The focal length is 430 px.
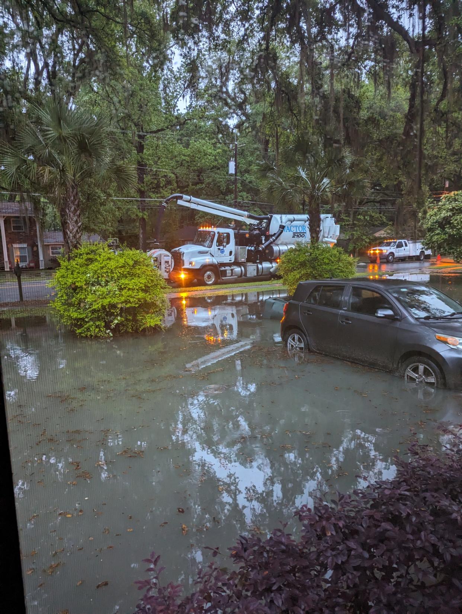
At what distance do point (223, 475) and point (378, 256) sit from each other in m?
27.7

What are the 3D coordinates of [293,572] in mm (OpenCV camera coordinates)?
(232, 991, 1602)

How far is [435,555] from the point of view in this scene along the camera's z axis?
171 cm

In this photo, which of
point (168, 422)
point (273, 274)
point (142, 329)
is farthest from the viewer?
point (273, 274)

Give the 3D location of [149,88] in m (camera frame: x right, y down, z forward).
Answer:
(-0.81, -2.17, 4.26)

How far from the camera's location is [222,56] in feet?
10.7

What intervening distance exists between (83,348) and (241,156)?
567 cm

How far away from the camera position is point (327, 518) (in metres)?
1.81

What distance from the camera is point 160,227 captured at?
18469 mm

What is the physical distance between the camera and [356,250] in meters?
29.0

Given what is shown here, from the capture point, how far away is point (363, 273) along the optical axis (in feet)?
71.6

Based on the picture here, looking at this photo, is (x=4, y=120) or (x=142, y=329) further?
(x=142, y=329)

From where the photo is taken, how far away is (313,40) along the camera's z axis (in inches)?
112

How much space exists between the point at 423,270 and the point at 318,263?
13.4m

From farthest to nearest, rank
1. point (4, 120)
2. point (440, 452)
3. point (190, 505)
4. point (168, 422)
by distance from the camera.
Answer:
1. point (4, 120)
2. point (168, 422)
3. point (440, 452)
4. point (190, 505)

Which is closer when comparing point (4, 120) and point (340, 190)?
point (4, 120)

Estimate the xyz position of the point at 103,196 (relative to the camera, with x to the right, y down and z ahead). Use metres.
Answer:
(-4.26, -3.69, 14.38)

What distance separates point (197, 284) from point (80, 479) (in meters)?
15.2

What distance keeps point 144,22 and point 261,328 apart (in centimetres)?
779

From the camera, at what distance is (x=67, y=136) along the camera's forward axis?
9.38 m

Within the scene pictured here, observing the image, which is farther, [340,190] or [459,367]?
[340,190]

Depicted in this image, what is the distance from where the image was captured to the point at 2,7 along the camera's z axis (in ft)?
8.79

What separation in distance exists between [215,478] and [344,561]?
2.19 m
